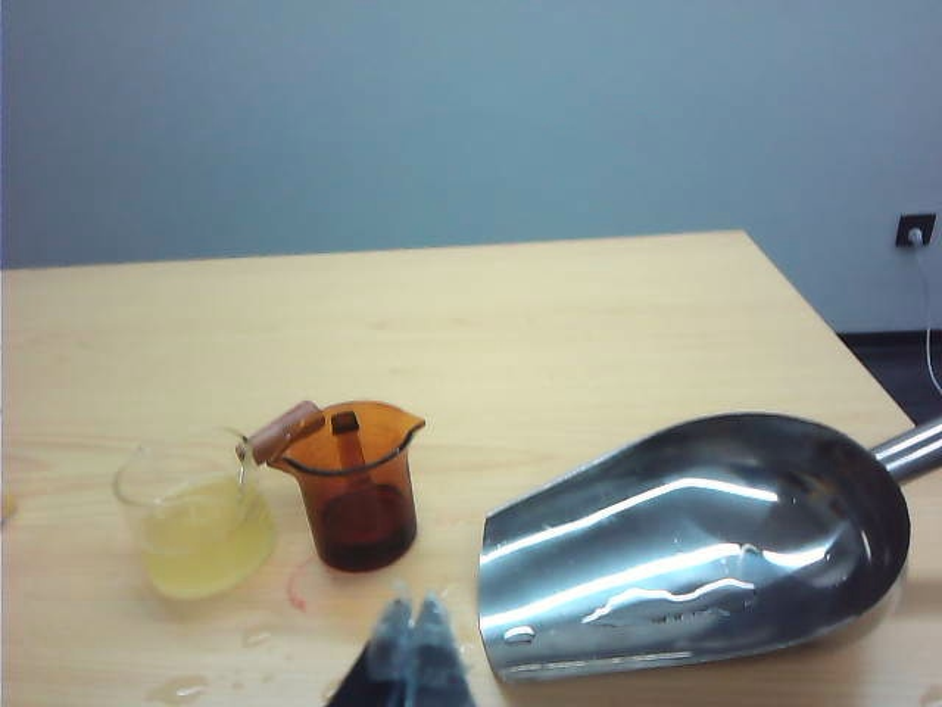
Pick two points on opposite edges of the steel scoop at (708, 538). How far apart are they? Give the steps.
True size ≈ 16.5 cm
Edges: (479, 565), (909, 516)
Size in pixels = √((909 − 479)² + (565 − 516)²) = 433 px
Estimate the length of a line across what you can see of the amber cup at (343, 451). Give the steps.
True size ≈ 8.5 cm
Edges: (305, 402), (413, 542)
Size in pixels = √((413 − 305)² + (542 − 402)²) = 177 px
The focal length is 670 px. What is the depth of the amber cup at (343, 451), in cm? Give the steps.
Distance = focal length × true size ÷ size in pixels = 670 × 8.5 ÷ 177 = 32.2 cm
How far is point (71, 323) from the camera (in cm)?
61.2
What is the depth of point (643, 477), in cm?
31.0
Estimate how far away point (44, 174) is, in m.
1.762
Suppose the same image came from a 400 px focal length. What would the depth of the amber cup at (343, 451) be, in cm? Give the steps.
Distance = focal length × true size ÷ size in pixels = 400 × 8.5 ÷ 177 = 19.2 cm
